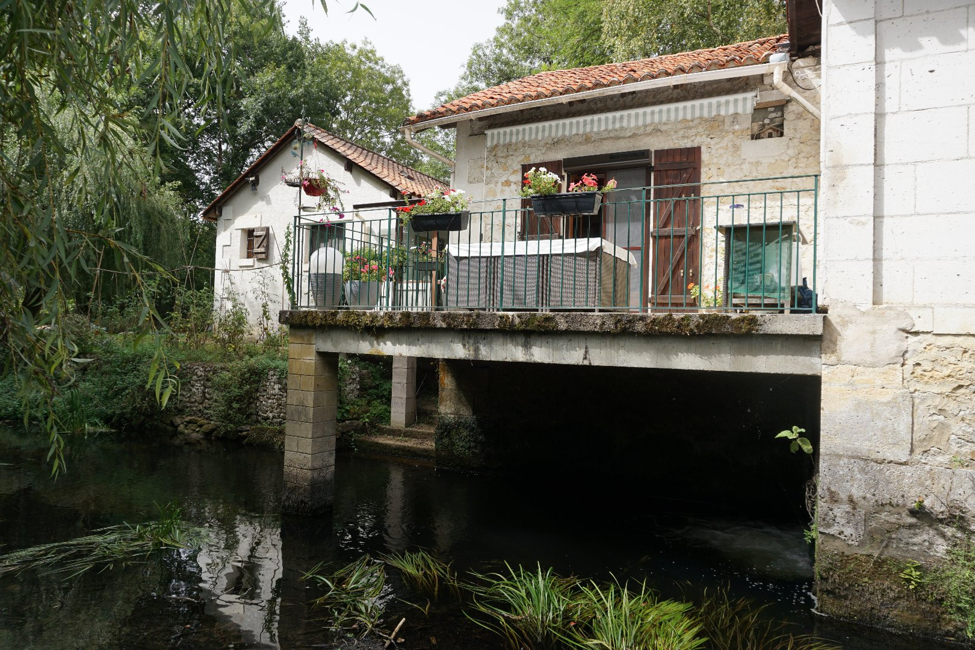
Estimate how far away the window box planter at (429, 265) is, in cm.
726.8
